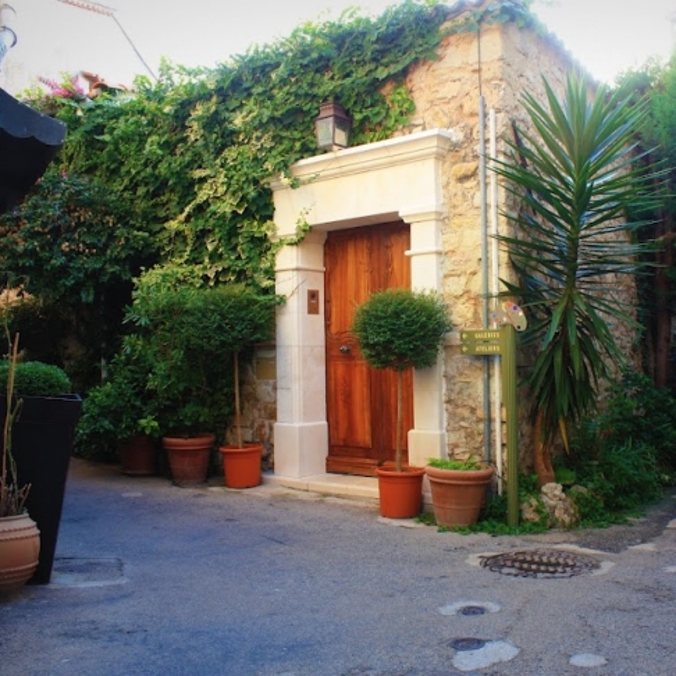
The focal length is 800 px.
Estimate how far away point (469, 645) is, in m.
3.438
